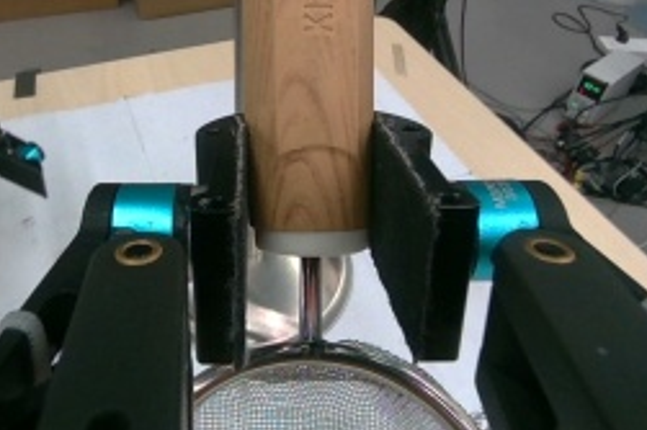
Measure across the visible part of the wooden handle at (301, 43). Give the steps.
Actual span: about 2.3 cm
Endpoints: (241, 43), (369, 43)
Span in the image = 369 - 241 = 128 px
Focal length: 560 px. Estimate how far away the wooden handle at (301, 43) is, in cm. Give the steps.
Depth = focal length * actual span / span in the image = 560 * 2.3 / 128 = 10.1 cm
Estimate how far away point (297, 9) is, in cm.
9.8
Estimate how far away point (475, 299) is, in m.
0.387
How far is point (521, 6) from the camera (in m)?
2.110
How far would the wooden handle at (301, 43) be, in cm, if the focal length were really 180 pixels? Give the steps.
Depth = focal length * actual span / span in the image = 180 * 2.3 / 128 = 3.2 cm
